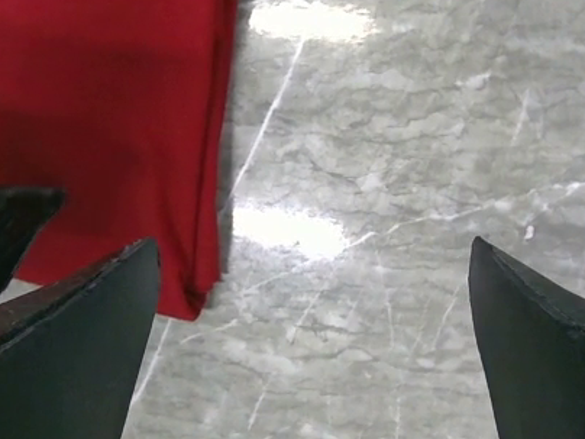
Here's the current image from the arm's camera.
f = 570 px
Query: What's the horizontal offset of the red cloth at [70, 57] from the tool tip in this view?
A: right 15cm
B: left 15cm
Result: B
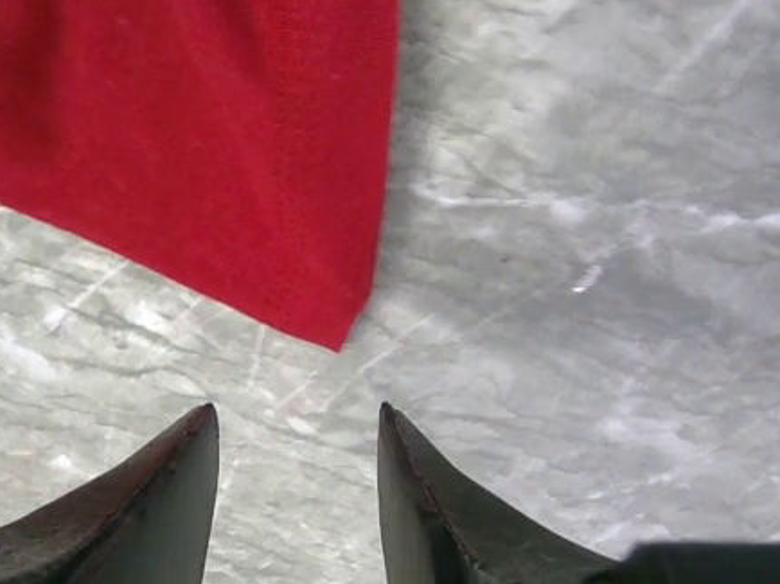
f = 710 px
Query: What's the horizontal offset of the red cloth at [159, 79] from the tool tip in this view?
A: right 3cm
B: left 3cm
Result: B
